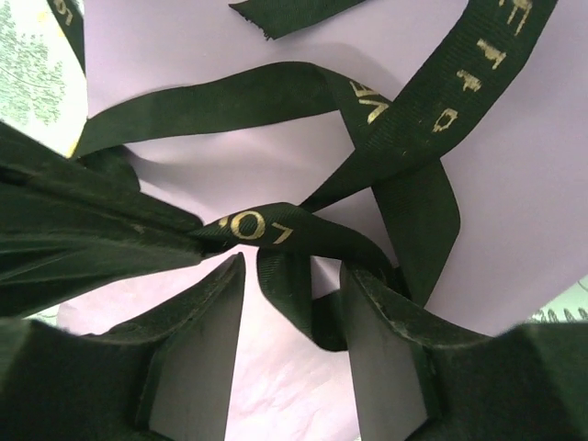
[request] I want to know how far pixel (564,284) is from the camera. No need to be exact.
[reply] About 14 centimeters
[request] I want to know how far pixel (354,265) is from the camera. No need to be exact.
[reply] About 13 centimeters
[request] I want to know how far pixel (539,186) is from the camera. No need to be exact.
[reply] About 14 centimeters
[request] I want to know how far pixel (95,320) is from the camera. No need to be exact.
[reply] About 29 centimeters
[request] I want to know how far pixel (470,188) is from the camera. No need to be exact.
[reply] About 15 centimeters
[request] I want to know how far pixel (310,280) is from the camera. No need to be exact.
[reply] About 15 centimeters
